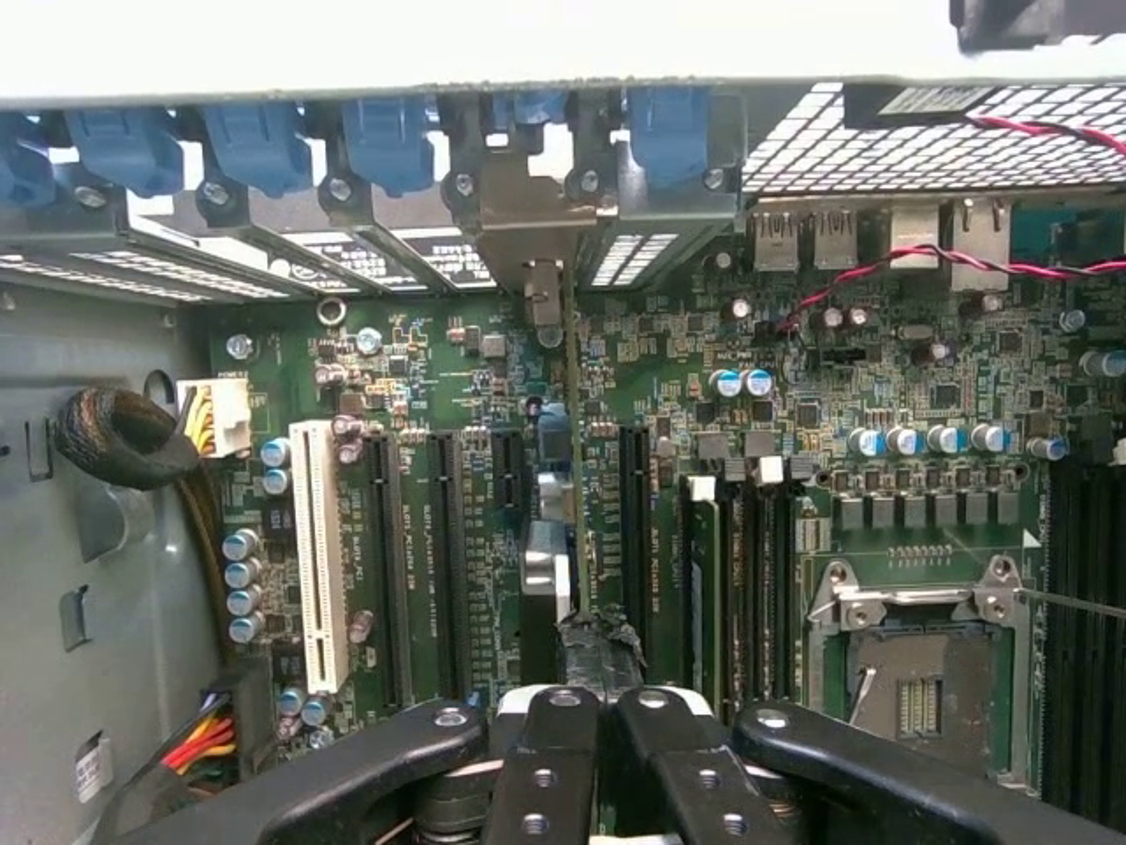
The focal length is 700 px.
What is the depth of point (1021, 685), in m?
0.234
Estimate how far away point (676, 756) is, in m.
0.092
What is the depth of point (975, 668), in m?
0.233
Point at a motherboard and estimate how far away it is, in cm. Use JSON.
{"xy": [803, 509], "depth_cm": 22.9}
